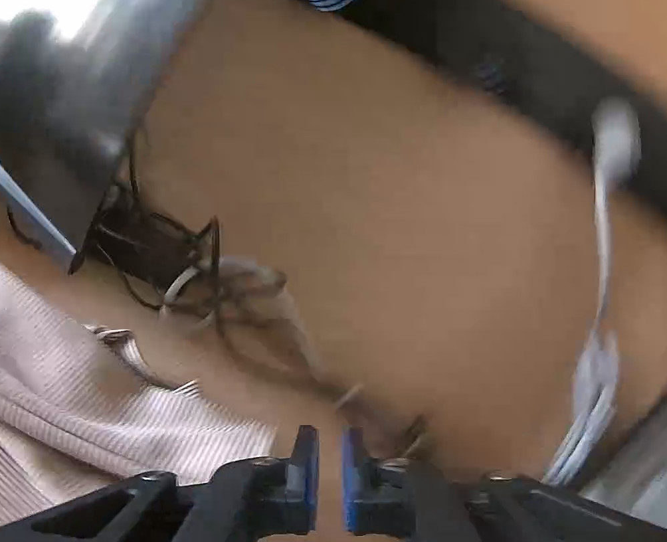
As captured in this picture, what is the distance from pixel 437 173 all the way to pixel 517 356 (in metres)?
0.15

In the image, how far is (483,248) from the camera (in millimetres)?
359

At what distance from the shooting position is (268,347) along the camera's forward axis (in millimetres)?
424

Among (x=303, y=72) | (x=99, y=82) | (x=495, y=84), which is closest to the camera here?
(x=99, y=82)

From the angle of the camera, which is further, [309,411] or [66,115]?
[309,411]

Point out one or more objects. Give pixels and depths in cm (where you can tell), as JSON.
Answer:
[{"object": "white cord", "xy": [603, 271]}, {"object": "black strip", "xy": [454, 39], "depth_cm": 32.4}]

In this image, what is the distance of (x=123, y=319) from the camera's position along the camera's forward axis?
0.39m

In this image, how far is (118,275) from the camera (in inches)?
16.72

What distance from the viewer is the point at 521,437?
1.233 feet

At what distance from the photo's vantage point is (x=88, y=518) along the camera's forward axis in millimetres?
66

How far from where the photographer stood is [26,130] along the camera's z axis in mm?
249

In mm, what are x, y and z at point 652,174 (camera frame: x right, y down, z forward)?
(224, -75, 295)

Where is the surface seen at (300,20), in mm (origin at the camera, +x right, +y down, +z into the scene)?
(-26, -206, 369)

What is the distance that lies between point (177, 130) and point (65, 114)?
200mm

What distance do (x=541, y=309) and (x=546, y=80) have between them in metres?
0.17

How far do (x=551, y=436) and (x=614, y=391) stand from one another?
0.247 ft

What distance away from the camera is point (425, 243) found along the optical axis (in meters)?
0.38
